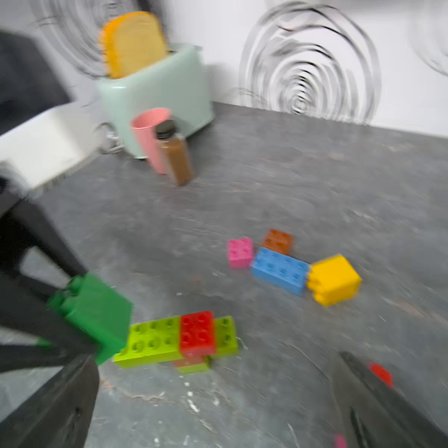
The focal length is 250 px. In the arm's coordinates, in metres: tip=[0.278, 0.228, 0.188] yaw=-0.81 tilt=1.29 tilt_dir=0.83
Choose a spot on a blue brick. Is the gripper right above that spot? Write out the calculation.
Blue brick: pixel (274, 266)
Going straight down, the gripper lands at: (259, 447)
Error right in the picture ≈ 0.039 m
Error up in the picture ≈ 0.152 m
Picture right, in the arm's axes = (cos(yaw), sin(yaw)) = (cos(-0.81), sin(-0.81)) = (0.689, -0.724)
Picture up, in the arm's axes = (-sin(yaw), cos(yaw)) = (0.724, 0.689)
Move = error right × picture right + error up × picture up = 0.039 × (0.689, -0.724) + 0.152 × (0.724, 0.689) = (0.137, 0.076) m
New position = tip + move = (0.278, 0.228) + (0.137, 0.076) = (0.415, 0.304) m
Distance to move = √(0.137² + 0.076²) = 0.157 m
Lined up (within 0.02 m)? 0.157 ≥ 0.02, so no
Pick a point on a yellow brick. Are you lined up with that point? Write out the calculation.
Yellow brick: pixel (333, 279)
Going straight down, the gripper lands at: (259, 447)
Error right in the picture ≈ 0.097 m
Error up in the picture ≈ 0.122 m
Picture right, in the arm's axes = (cos(yaw), sin(yaw)) = (cos(-0.81), sin(-0.81)) = (0.689, -0.724)
Picture up, in the arm's axes = (-sin(yaw), cos(yaw)) = (0.724, 0.689)
Move = error right × picture right + error up × picture up = 0.097 × (0.689, -0.724) + 0.122 × (0.724, 0.689) = (0.155, 0.014) m
New position = tip + move = (0.278, 0.228) + (0.155, 0.014) = (0.433, 0.242) m
Distance to move = √(0.155² + 0.014²) = 0.156 m
Lined up (within 0.02 m)? 0.156 ≥ 0.02, so no
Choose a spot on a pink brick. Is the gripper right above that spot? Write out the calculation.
Pink brick: pixel (239, 246)
Going straight down, the gripper lands at: (259, 447)
Error right in the picture ≈ -0.001 m
Error up in the picture ≈ 0.192 m
Picture right, in the arm's axes = (cos(yaw), sin(yaw)) = (cos(-0.81), sin(-0.81)) = (0.689, -0.724)
Picture up, in the arm's axes = (-sin(yaw), cos(yaw)) = (0.724, 0.689)
Move = error right × picture right + error up × picture up = -0.001 × (0.689, -0.724) + 0.192 × (0.724, 0.689) = (0.138, 0.133) m
New position = tip + move = (0.278, 0.228) + (0.138, 0.133) = (0.416, 0.361) m
Distance to move = √(0.138² + 0.133²) = 0.192 m
Lined up (within 0.02 m)? 0.192 ≥ 0.02, so no
